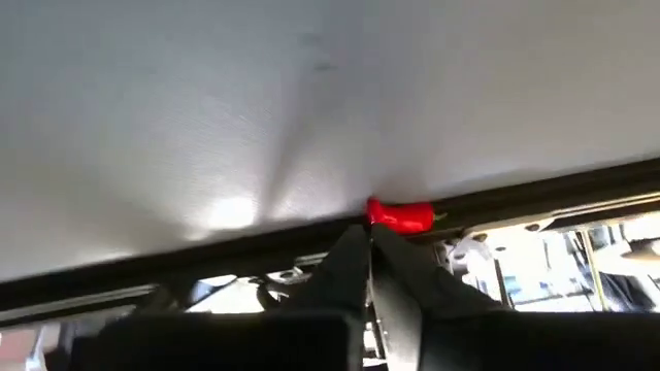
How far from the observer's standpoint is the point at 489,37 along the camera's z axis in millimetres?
83

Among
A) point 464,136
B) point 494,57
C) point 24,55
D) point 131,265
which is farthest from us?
point 131,265

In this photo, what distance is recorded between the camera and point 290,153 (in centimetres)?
11.9

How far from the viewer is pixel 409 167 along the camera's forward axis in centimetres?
14.3

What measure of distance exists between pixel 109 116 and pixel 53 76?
0.02m

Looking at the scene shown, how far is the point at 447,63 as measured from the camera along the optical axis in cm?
8.9

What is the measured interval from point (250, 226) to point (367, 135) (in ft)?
0.31

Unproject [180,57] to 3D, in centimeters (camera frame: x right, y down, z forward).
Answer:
(-3.4, -2.9, 7.5)

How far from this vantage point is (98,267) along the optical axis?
207 mm

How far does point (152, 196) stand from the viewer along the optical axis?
0.13 meters

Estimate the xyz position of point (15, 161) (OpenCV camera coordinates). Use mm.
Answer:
(-96, -8, 101)

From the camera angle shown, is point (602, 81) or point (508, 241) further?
point (508, 241)

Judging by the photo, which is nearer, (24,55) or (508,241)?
(24,55)

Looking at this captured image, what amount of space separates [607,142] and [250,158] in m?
0.16

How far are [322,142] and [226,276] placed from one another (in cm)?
12.2

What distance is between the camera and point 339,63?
3.31 inches

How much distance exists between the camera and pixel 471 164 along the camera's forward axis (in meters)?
0.15

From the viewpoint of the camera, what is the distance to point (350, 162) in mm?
132

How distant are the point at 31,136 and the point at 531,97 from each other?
5.95 inches

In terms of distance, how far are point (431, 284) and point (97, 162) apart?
0.11 meters

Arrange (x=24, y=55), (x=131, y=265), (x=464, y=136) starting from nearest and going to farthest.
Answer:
(x=24, y=55) → (x=464, y=136) → (x=131, y=265)

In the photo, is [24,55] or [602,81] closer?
[24,55]

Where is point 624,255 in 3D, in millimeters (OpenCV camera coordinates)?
(1135, 264, 1270)
